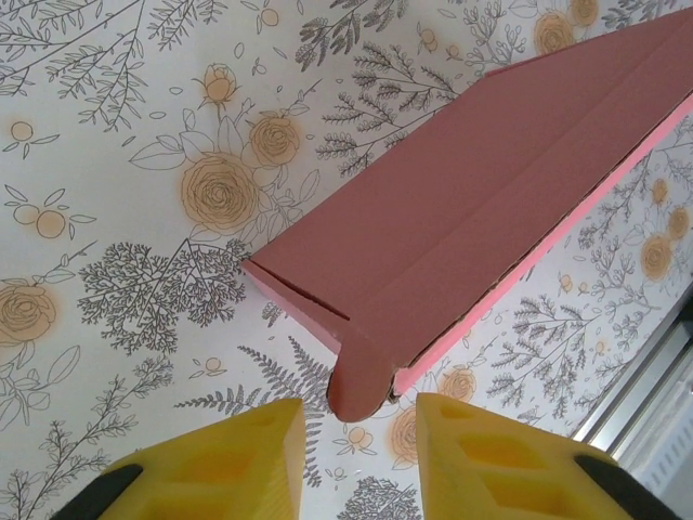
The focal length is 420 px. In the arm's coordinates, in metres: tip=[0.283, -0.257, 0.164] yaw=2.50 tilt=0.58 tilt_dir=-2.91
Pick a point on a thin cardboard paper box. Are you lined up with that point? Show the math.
Thin cardboard paper box: pixel (388, 271)
Going straight down, the gripper lands at: (350, 408)
Offset right in the picture ~ 0.023 m
Offset up in the picture ~ 0.030 m
Picture right, in the arm's axes = (cos(yaw), sin(yaw)) = (cos(2.50), sin(2.50)) = (-0.801, 0.598)
Picture up, in the arm's axes = (-sin(yaw), cos(yaw)) = (-0.598, -0.801)
Move = offset right * picture right + offset up * picture up = 0.023 * (-0.801, 0.598) + 0.030 * (-0.598, -0.801) = (-0.036, -0.010) m
New position = tip + move = (0.283, -0.257) + (-0.036, -0.010) = (0.247, -0.267) m
Distance to move = sqrt((-0.036)**2 + (-0.010)**2) = 0.037 m
Lined up (within 0.02 m)? 0.037 >= 0.02, so no
